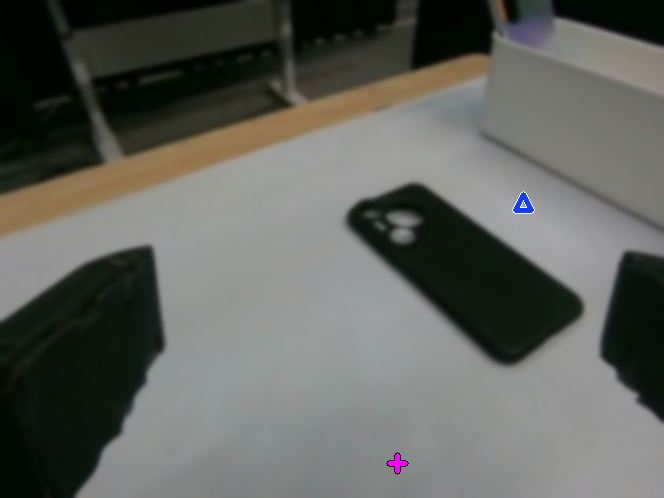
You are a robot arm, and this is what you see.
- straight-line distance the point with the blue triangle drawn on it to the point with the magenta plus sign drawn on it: 9.6 in.
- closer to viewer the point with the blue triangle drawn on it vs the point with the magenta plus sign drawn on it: The point with the magenta plus sign drawn on it.
